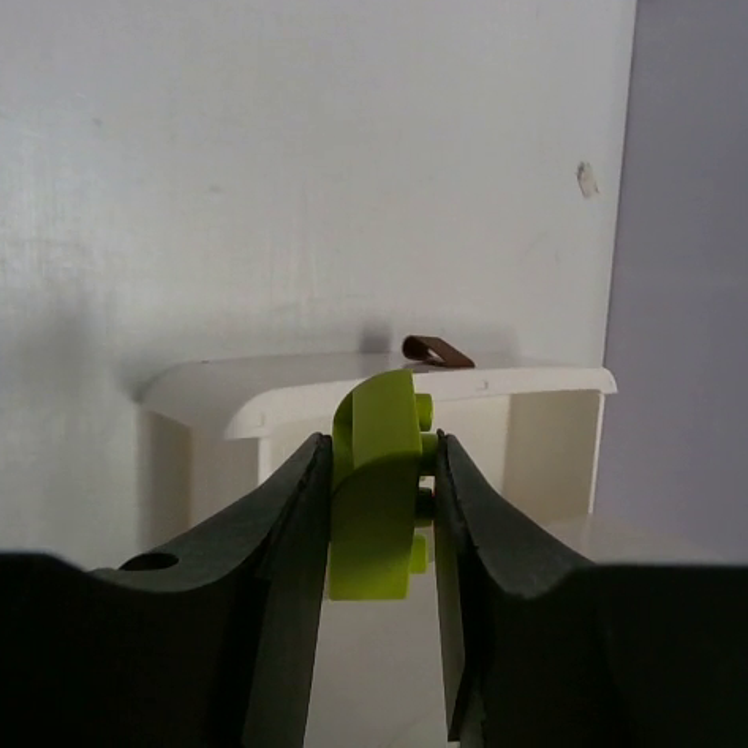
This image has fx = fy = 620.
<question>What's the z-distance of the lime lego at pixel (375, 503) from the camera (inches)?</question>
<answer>roughly 5.2 in</answer>
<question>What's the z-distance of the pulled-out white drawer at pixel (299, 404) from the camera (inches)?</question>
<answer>roughly 9.0 in</answer>
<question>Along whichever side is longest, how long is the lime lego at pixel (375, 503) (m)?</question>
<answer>roughly 0.052 m</answer>
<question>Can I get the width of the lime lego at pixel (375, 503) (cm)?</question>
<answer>roughly 1.8 cm</answer>
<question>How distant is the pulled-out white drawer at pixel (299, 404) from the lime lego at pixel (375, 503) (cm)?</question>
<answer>roughly 10.4 cm</answer>
